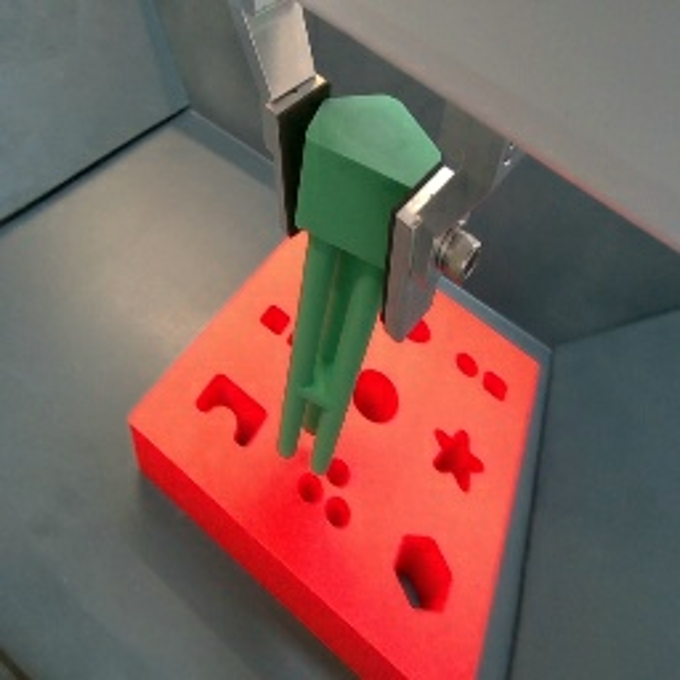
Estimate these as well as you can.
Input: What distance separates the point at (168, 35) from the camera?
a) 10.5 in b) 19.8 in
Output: b
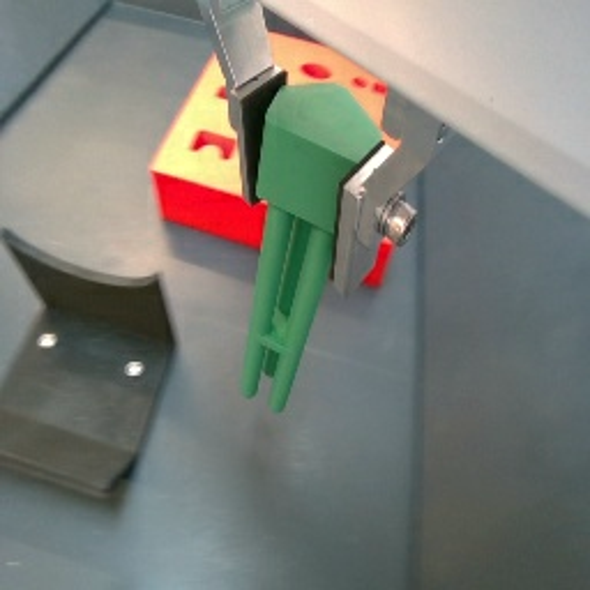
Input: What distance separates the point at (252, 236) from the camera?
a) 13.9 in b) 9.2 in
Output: a
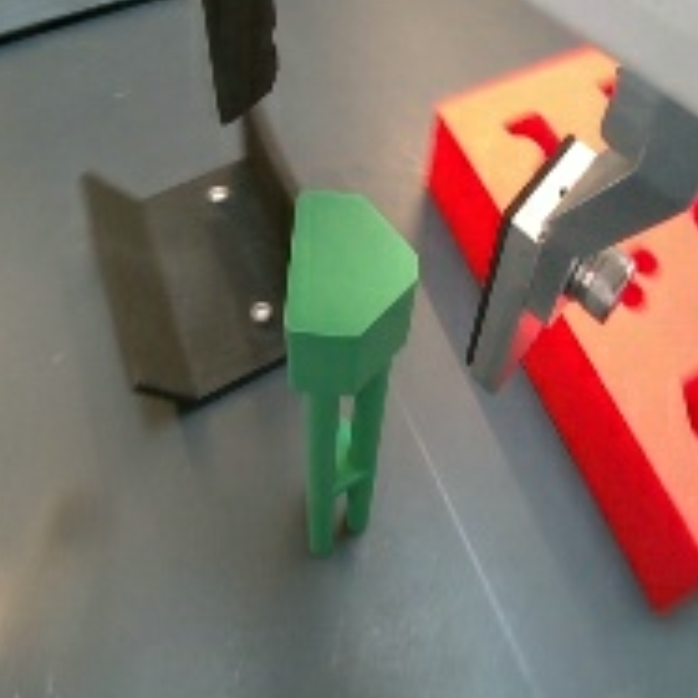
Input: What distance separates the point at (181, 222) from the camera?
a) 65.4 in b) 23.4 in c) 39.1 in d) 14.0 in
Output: d
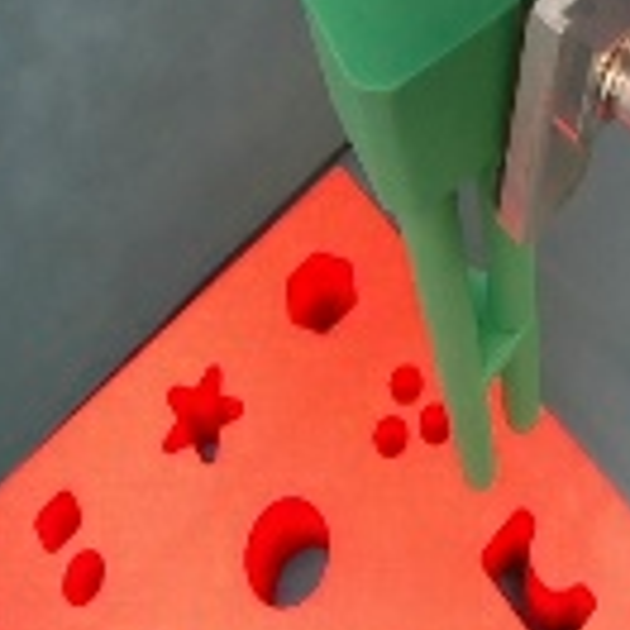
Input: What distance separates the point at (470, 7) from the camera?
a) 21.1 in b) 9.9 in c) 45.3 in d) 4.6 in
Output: d
